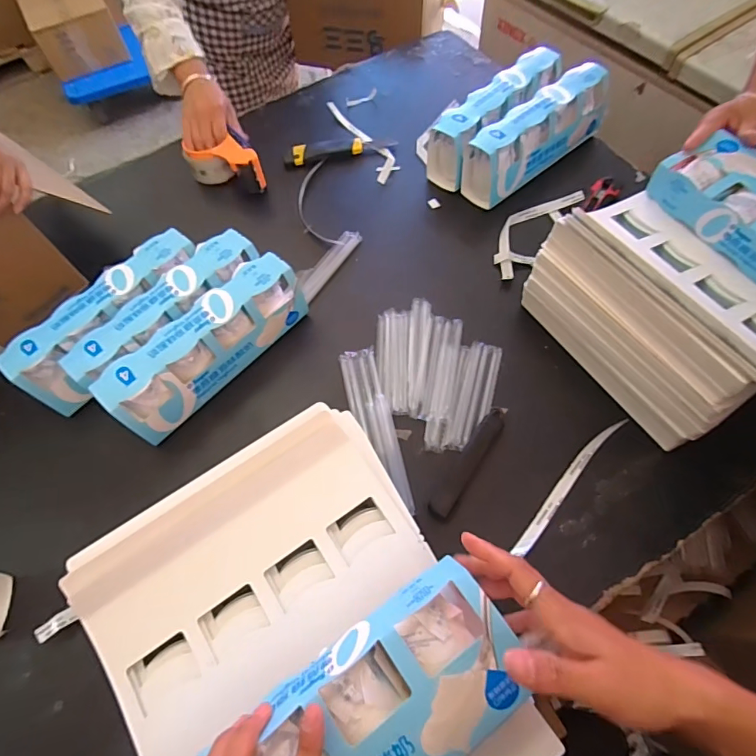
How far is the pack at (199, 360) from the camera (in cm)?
59.6
